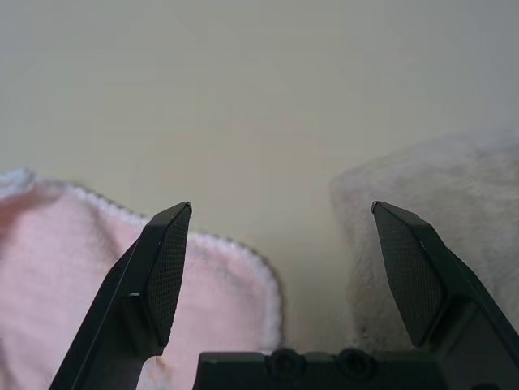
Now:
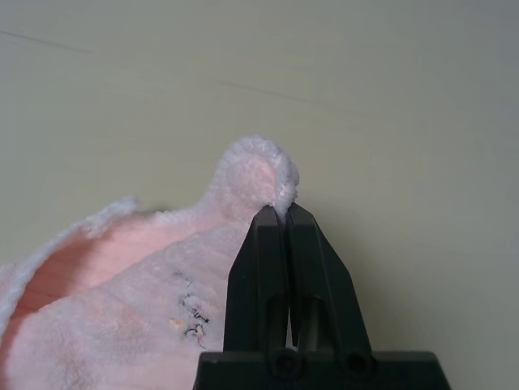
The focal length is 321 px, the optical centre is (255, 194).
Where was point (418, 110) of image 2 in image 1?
out of view
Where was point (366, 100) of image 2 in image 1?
out of view
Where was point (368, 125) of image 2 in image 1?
out of view
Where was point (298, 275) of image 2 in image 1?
on the gripper
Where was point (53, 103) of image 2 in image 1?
out of view
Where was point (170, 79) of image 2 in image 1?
out of view
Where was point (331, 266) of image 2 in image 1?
on the gripper
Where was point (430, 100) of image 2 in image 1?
out of view
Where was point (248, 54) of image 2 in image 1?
out of view
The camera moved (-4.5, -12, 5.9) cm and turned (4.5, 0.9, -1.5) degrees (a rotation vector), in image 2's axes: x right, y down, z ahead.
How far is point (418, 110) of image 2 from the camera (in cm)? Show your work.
In image 1: out of view, so can't triangulate
Estimated depth ~ 29.3 cm
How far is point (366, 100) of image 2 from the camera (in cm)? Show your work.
In image 1: out of view, so can't triangulate
Estimated depth ~ 30.0 cm
